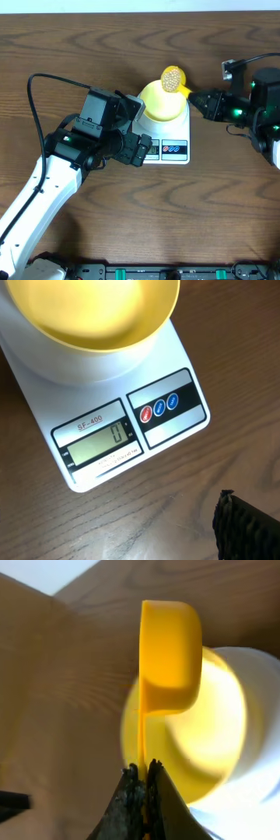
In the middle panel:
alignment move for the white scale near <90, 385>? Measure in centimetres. The offset is 1.6 cm to the left and 0.3 cm up.
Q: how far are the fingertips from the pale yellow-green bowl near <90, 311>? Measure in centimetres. I'd put it at 16.3 cm.
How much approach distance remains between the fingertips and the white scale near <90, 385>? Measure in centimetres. Still 13.9 cm.
